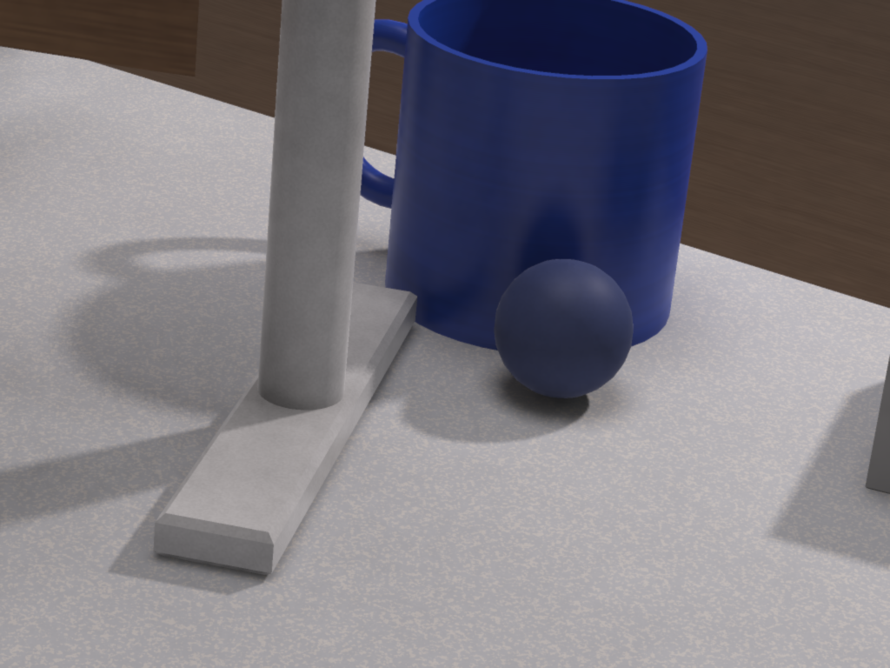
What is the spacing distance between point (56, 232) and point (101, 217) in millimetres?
20

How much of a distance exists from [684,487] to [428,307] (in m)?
0.115

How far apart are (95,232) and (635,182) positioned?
18.3 centimetres

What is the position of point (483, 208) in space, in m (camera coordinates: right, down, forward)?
(0.011, -0.037, 0.685)

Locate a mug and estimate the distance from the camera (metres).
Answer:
(537, 152), 0.674 metres

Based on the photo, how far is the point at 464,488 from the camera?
61.9cm

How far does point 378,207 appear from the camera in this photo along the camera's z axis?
798 millimetres

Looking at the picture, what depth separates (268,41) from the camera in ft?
12.195

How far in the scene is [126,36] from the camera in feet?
1.919

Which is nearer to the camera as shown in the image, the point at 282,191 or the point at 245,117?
the point at 282,191

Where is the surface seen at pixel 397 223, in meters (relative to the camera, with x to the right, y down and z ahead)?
(-0.015, -0.034, 0.717)

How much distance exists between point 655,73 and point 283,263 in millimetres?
134

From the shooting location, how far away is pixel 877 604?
0.583 metres

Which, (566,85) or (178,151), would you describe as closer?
(566,85)

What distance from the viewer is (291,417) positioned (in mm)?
621

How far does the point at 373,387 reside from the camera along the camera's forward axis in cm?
65.9

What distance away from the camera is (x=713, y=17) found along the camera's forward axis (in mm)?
4066

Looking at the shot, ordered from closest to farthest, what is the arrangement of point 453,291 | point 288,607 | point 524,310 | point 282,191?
1. point 288,607
2. point 282,191
3. point 524,310
4. point 453,291
